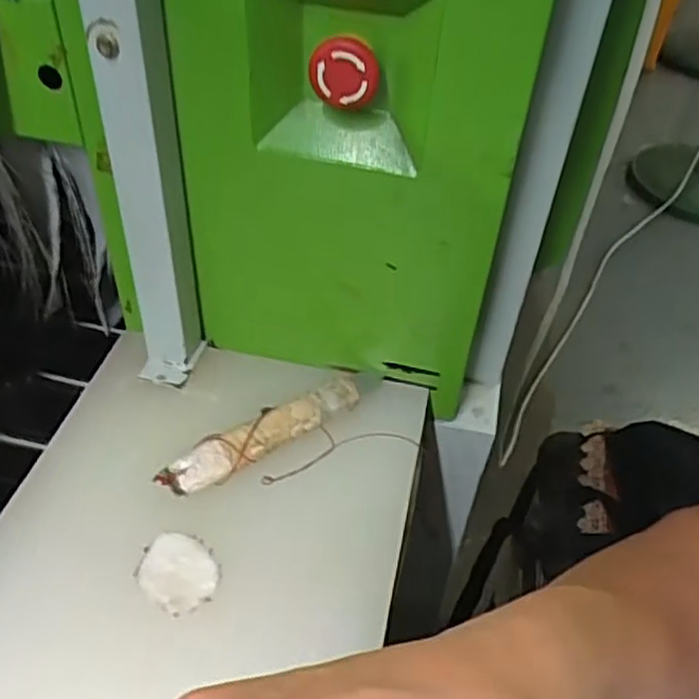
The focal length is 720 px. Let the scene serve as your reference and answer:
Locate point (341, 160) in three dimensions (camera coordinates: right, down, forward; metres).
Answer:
(-0.005, -0.110, 0.421)

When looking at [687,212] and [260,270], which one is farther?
[687,212]

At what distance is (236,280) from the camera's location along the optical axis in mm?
507

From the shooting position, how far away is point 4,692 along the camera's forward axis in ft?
1.207

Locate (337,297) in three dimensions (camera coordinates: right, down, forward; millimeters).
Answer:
(-8, -35, 488)

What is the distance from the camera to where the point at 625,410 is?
1.542 m

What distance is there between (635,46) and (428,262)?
0.192 meters

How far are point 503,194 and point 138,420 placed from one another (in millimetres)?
281

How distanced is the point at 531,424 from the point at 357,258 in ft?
3.705

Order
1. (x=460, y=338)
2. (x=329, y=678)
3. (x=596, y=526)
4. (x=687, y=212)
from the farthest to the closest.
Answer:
(x=687, y=212) → (x=596, y=526) → (x=460, y=338) → (x=329, y=678)

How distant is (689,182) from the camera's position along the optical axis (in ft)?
6.657

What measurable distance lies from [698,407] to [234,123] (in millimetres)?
1466

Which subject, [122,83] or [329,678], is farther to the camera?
[122,83]

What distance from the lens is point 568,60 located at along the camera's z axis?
0.381 m

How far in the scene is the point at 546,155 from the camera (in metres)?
0.423

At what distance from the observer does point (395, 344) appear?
51.6cm

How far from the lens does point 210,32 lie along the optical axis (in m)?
0.380

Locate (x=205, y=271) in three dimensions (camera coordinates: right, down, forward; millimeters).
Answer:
(-102, -55, 510)

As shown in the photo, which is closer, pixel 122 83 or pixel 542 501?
pixel 122 83

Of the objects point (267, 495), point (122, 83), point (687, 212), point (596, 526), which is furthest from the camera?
point (687, 212)

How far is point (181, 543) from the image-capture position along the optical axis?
1.377ft

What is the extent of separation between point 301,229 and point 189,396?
0.481 ft

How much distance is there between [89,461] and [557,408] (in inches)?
48.01
